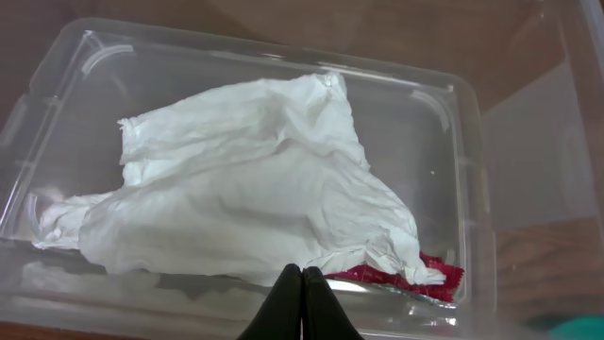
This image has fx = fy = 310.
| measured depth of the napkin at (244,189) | 14 cm |
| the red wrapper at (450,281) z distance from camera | 15 cm |
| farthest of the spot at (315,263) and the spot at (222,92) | the spot at (222,92) |
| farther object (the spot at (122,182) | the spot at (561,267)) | the spot at (122,182) |
